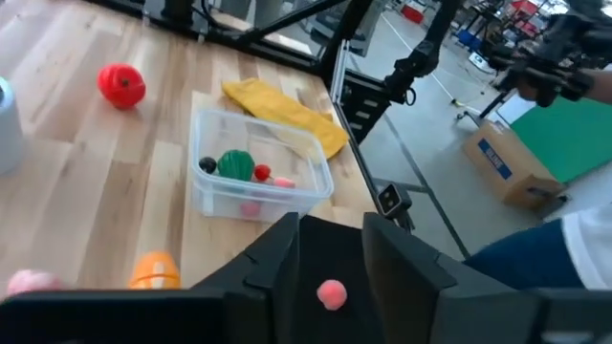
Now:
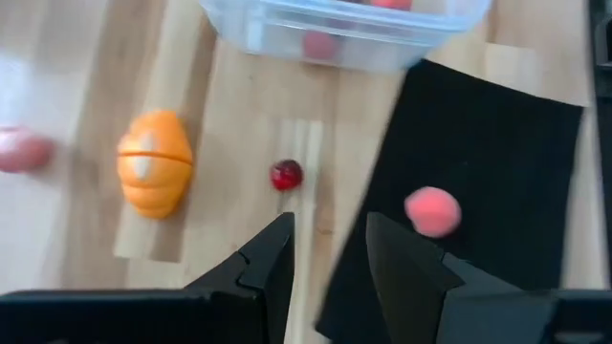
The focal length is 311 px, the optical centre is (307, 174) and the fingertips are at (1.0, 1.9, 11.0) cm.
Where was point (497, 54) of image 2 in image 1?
[339, 211]
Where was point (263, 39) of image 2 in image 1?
[214, 207]
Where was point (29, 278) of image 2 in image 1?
out of view
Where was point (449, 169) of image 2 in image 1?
[335, 271]
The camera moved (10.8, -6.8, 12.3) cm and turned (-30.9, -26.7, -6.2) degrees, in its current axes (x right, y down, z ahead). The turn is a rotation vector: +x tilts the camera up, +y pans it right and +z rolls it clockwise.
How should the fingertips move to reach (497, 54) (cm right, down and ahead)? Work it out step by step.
Same point in image 1: (339, 211)
Lens distortion: small, but there's too little parallax to triangulate reliably
Estimated depth ≈ 26.0 cm
Right of the camera ≈ 16.1 cm
Down from the camera ≈ -10.2 cm
From the fingertips = (right, down, depth) - fingertips = (16.1, -10.2, 26.0) - (1.0, 1.9, 11.0) = (15.1, -12.1, 15.0) cm
Between the fingers? no
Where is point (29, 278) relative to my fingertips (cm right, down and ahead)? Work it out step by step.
Same point in image 1: out of view, so can't triangulate
Estimated depth ≈ 20.0 cm
Right of the camera ≈ -18.2 cm
Down from the camera ≈ 6.8 cm
From the fingertips = (right, down, depth) - fingertips = (-18.2, 6.8, 20.0) - (1.0, 1.9, 11.0) = (-19.2, 4.9, 9.0) cm
Between the fingers? no
